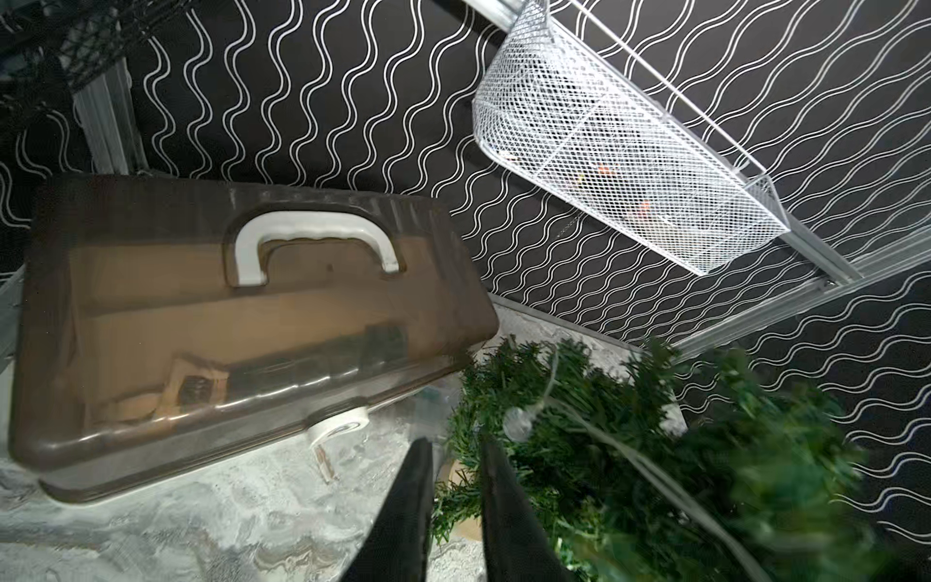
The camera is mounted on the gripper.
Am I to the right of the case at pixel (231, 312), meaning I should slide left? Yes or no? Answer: Yes
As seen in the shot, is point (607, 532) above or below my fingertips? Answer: Below
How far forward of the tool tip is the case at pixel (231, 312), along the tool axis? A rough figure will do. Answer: 12 cm
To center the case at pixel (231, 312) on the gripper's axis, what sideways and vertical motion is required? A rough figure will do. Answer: Left by 15 cm, down by 3 cm
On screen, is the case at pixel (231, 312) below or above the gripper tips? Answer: Above
